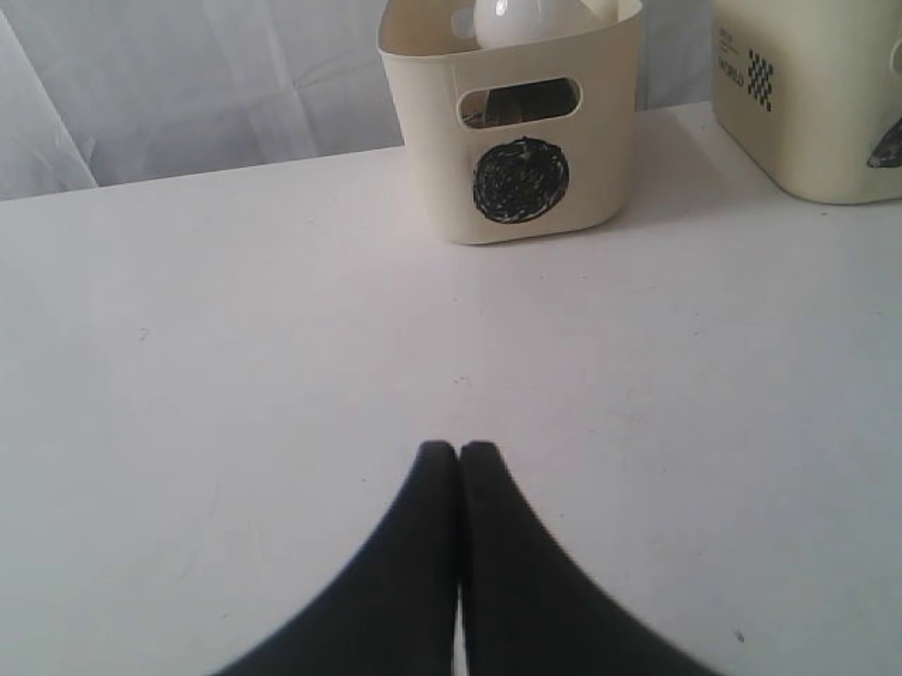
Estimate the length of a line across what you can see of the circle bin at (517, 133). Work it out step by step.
Actual span ≈ 15.8 cm
Edges: (400, 121), (633, 121)
Span in the image = 633 - 400 = 233 px
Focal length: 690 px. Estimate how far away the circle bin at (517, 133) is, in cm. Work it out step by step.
Depth = focal length · actual span / span in the image = 690 · 15.8 / 233 = 46.8 cm
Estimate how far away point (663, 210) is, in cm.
52.2
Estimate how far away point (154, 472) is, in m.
0.367
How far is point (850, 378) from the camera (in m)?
0.353
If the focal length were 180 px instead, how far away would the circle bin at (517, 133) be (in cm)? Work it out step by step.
Depth = focal length · actual span / span in the image = 180 · 15.8 / 233 = 12.2 cm
